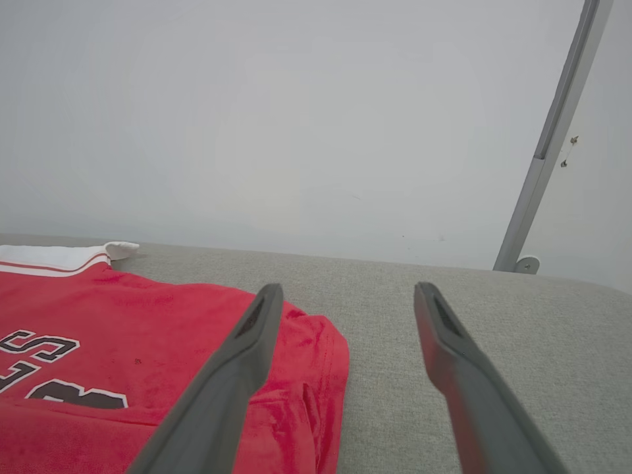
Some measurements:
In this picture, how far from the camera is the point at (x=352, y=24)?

~16.0in.

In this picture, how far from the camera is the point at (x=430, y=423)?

~8.4in.

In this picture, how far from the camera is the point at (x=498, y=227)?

~20.6in.

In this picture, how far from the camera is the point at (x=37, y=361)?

~10.0in.

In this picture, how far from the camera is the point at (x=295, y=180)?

~20.5in.

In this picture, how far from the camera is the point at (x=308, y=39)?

~16.6in.

